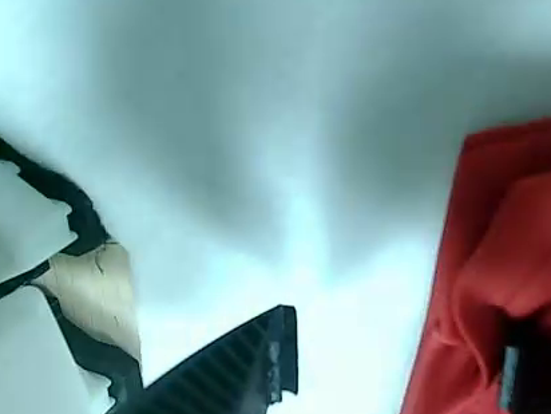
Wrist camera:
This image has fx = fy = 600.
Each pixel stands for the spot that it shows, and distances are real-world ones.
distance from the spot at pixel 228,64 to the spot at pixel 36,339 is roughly 3 in
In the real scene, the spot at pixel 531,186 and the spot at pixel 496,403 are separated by 2 in, point to point.
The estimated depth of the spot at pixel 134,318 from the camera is 6 in.
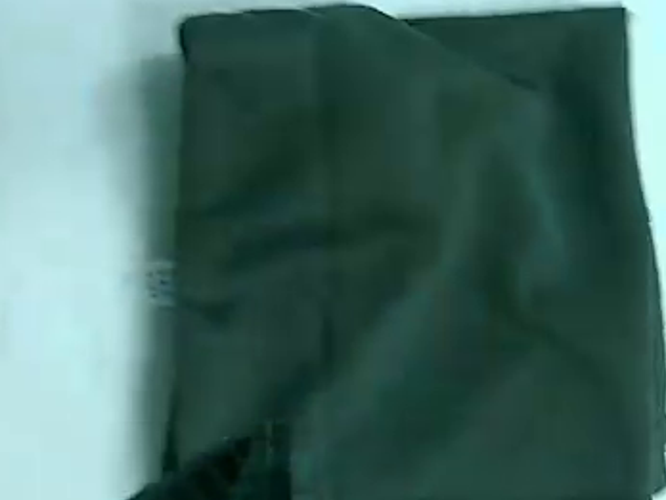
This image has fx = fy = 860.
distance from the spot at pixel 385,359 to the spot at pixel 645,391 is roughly 3 in
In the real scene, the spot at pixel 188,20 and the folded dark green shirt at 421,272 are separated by 4 in, point to point.
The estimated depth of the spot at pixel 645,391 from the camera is 10 in.
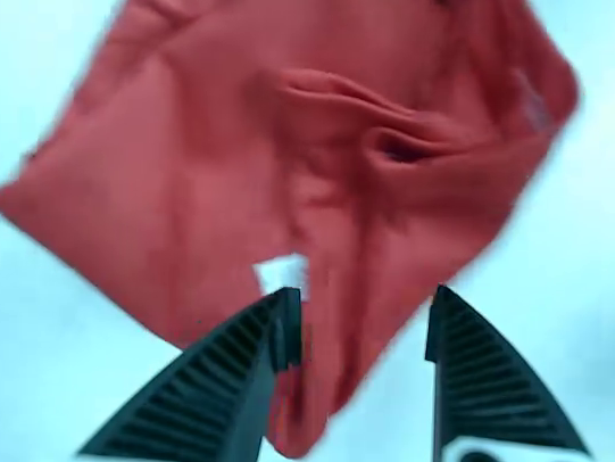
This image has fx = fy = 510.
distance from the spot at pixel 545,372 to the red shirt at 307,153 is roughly 5 in
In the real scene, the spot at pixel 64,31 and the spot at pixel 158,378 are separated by 6 in, point to point.
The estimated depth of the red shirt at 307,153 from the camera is 7 in.
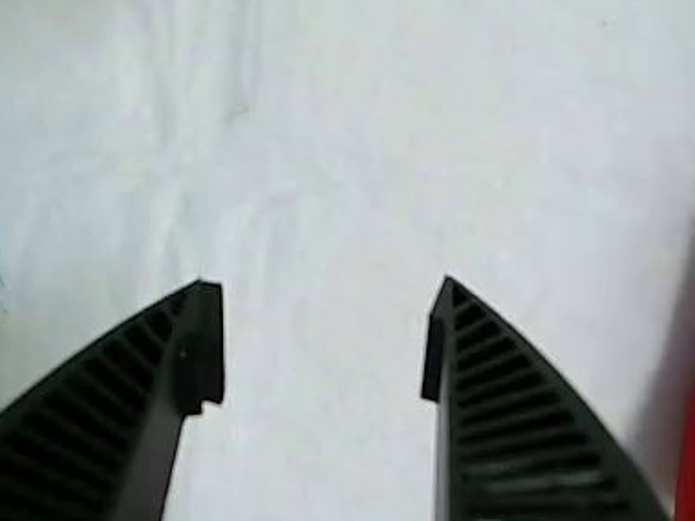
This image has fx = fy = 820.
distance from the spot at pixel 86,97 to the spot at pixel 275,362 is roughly 3 in
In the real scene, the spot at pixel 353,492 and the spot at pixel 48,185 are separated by 5 in, point to point.
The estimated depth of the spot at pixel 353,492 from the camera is 10 in.
